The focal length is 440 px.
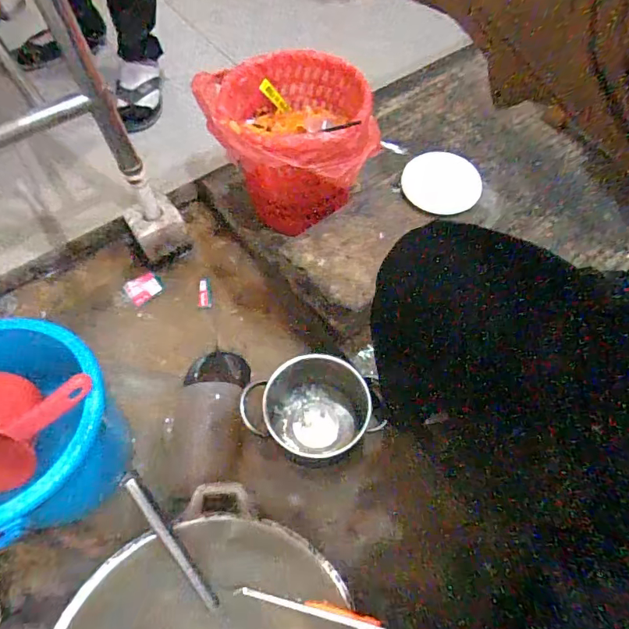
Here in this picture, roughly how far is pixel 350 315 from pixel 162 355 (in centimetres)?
38.3

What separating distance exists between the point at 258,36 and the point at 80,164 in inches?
26.82

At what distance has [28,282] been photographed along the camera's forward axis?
3.054 feet

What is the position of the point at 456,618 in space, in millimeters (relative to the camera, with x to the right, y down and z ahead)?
(188, 402, 586)

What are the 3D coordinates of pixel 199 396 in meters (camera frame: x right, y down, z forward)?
(-0.211, 0.150, 0.813)

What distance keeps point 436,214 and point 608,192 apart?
1.074 feet

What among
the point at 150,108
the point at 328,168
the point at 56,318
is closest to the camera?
the point at 328,168

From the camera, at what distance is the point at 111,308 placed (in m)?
0.922

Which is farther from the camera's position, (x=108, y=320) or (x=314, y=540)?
(x=108, y=320)

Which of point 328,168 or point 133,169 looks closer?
point 328,168

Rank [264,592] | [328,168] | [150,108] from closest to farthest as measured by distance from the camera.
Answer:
[264,592] < [328,168] < [150,108]

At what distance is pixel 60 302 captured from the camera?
912 millimetres

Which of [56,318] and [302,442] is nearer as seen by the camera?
[302,442]

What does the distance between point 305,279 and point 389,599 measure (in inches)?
19.13

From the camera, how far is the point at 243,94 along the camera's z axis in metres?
0.808

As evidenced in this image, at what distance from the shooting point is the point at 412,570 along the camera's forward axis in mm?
642

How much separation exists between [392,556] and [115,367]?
1.946 ft

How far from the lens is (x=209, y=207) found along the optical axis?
100.2 cm

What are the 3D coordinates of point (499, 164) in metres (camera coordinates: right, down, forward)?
(0.417, -0.338, 0.997)

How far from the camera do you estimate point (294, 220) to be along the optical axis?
0.884 metres

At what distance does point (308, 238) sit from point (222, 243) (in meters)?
0.259

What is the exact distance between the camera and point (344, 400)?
80.5 cm

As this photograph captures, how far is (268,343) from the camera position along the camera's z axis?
87.5 centimetres
